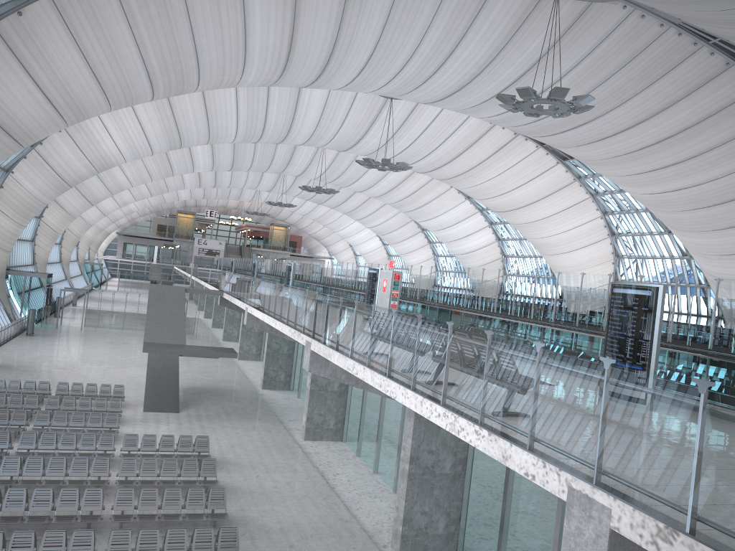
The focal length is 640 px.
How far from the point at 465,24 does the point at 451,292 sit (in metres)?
13.6

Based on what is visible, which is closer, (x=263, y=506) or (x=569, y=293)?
(x=569, y=293)

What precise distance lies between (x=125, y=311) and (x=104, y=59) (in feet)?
93.3

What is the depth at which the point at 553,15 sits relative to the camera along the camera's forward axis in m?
26.2

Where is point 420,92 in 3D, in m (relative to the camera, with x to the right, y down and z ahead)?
(2.92, -10.03, 34.81)

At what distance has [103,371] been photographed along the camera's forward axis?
33.8 meters

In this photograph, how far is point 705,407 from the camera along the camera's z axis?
4293 mm

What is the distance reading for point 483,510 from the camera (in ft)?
49.1

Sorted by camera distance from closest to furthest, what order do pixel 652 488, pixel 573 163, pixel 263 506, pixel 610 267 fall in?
pixel 652 488 → pixel 263 506 → pixel 573 163 → pixel 610 267

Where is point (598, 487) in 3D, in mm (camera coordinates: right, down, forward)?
(1874, 1722, 5169)

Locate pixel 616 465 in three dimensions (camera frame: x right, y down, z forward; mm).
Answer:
(1960, 1496, 5017)

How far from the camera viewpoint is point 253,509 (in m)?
17.0

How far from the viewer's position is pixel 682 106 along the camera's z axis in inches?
1295

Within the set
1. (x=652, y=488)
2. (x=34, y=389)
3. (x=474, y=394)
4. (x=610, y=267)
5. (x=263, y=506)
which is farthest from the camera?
(x=610, y=267)

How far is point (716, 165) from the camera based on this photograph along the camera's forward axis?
3584 cm

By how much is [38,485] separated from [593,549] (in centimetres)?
1624

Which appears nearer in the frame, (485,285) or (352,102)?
(485,285)

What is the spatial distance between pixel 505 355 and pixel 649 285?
4.10 meters

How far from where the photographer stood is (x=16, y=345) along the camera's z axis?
3892cm

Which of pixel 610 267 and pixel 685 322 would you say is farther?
pixel 610 267

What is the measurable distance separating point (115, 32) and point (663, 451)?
25.7 meters

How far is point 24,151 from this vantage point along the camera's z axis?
39.9 meters

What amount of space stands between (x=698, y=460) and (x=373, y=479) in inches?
695
